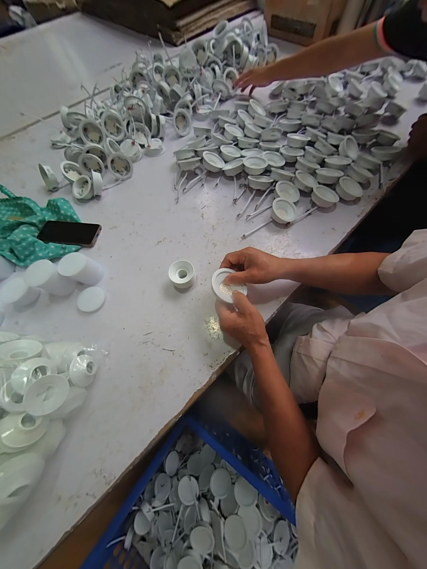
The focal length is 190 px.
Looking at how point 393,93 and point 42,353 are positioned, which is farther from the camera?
point 393,93

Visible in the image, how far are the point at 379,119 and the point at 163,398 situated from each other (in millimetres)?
1001

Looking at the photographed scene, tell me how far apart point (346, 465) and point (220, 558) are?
2.409 feet

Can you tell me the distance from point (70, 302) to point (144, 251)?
0.215 meters

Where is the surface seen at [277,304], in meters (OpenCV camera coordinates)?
(0.142, 0.045, 0.414)

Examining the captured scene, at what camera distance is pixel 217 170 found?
57.4cm

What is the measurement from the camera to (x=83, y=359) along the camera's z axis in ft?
1.176

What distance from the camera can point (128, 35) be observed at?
1.218 metres

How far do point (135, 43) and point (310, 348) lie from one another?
2070mm

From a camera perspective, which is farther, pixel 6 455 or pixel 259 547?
pixel 259 547

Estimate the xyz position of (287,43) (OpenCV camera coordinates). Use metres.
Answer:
(0.372, -1.211, 0.932)

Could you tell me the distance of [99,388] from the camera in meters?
0.369

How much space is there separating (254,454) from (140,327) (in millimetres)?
873

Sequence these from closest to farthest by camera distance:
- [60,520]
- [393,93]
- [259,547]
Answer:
[60,520], [259,547], [393,93]

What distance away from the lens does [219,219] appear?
1.712 ft

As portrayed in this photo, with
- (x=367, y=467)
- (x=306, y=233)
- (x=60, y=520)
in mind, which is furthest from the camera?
(x=306, y=233)

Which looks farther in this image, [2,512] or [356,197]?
[356,197]

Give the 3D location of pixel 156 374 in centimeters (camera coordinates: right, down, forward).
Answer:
(-11.4, 18.2, 37.5)

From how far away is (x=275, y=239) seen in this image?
1.582 ft

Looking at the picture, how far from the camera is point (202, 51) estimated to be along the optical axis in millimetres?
738

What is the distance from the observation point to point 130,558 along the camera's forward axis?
28.26 inches

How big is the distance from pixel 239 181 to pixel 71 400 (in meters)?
0.667

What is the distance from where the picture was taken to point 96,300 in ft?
1.429
